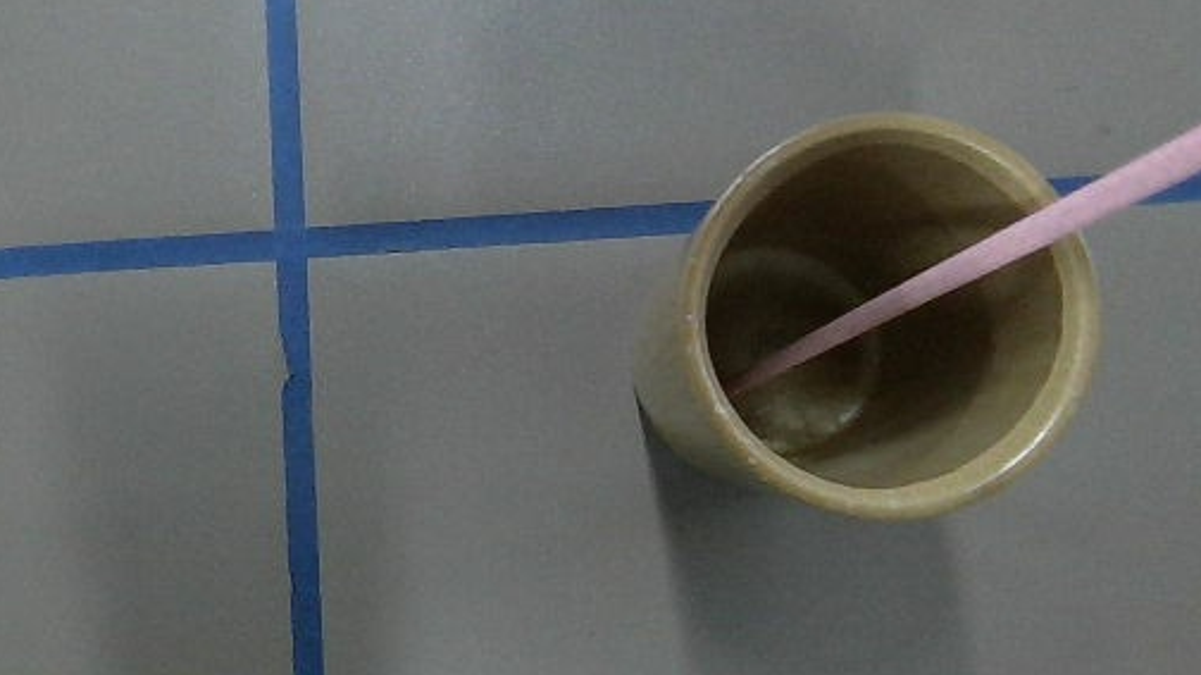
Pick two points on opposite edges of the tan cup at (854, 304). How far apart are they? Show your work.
Real size ≈ 8.4 cm
Endpoints: (684, 253), (1090, 376)
Size in pixels = √((1090 − 684)² + (376 − 253)²) = 424 px
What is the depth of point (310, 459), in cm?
35.7
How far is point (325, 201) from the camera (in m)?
0.361
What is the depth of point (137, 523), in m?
0.359
